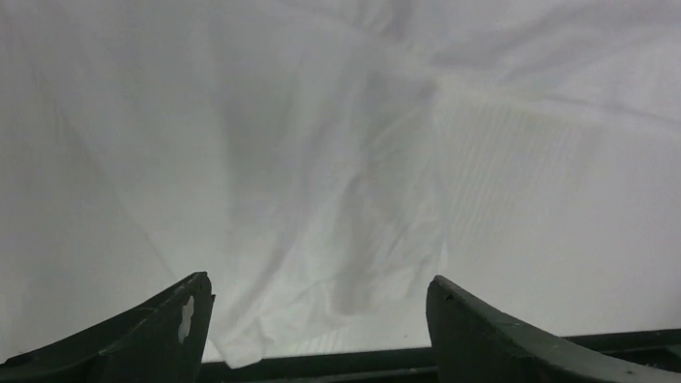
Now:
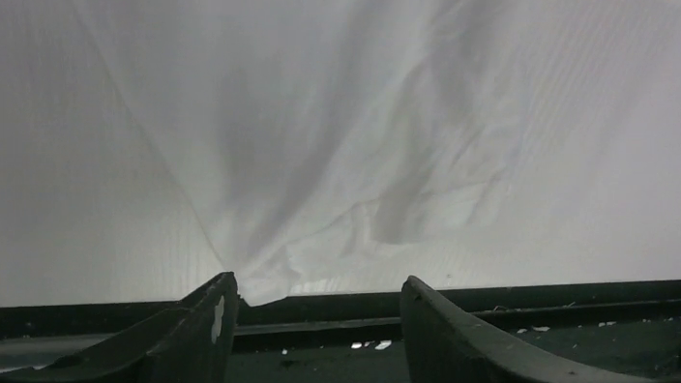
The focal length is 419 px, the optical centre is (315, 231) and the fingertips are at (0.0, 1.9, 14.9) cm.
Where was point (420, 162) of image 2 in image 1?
[363, 250]
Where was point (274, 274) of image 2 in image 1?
[250, 340]
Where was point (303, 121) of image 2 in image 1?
[267, 223]
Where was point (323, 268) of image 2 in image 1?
[293, 334]
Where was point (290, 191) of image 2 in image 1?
[261, 275]
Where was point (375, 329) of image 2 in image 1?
out of view
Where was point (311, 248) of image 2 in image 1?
[281, 318]
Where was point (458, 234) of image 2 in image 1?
[404, 304]
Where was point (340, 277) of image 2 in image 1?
[309, 341]
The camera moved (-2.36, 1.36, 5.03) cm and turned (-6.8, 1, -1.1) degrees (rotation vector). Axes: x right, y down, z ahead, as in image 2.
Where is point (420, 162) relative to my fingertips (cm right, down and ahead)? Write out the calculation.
Match in image 1: (363, 250)
Lens distortion: small
Without the rotation = (363, 250) rotated by (6.8, -1, 1.1) degrees = (356, 201)
Parallax in x = 356 - 420 = -64 px
Pixels from centre = 356 - 315 = 41 px
Depth = (focal length * move right - pixels from centre * move ahead) / parallax = (419 * (-2.36) - 41 * 5.03) / (-64) = (-988.84 - 206.23) / (-64) = -1195.07 / (-64) = 18.7 cm
Right of the camera = (x - centre x) * depth / focal length = (420 - 315) * 18.7 / 419 = 4.7 cm
Down from the camera = (y - centre y) * depth / focal length = (162 - 231) * 18.7 / 419 = -3.1 cm
From the fingertips = (right, down, depth) - fingertips = (4.7, -3.1, 18.7) - (0.0, 1.9, 14.9) = (4.7, -5.0, 3.8) cm
If I closed now, would that point be between the fingertips? no
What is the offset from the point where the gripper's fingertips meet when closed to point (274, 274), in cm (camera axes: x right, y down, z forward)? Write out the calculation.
Match in image 1: (250, 340)
Lens distortion: small
Without the rotation = (250, 340) rotated by (6.8, -1, 1.1) degrees = (243, 287)
Parallax in x = 243 - 274 = -31 px
Pixels from centre = 243 - 315 = -72 px
Depth = (focal length * move right - pixels from centre * move ahead) / parallax = (419 * (-2.36) - (-72) * 5.03) / (-31) = (-988.84 - (-362.16)) / (-31) = -626.68 / (-31) = 20.2 cm
Right of the camera = (x - centre x) * depth / focal length = (274 - 315) * 20.2 / 419 = -2.0 cm
Down from the camera = (y - centre y) * depth / focal length = (274 - 231) * 20.2 / 419 = 2.1 cm
From the fingertips = (right, down, depth) - fingertips = (-2.0, 2.1, 20.2) - (0.0, 1.9, 14.9) = (-2.0, 0.2, 5.3) cm
If I closed now, would that point be between the fingertips? no
